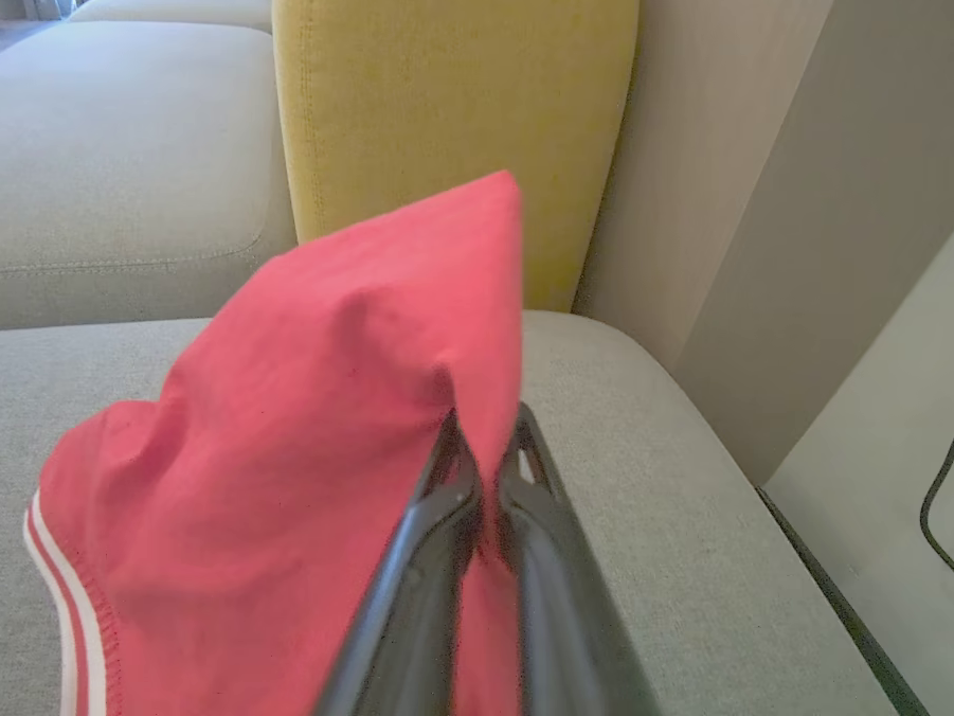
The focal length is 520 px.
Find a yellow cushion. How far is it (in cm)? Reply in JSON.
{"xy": [455, 55], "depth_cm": 40.3}
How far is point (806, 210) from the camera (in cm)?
38.0
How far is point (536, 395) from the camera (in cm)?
37.5
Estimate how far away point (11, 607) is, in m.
0.213
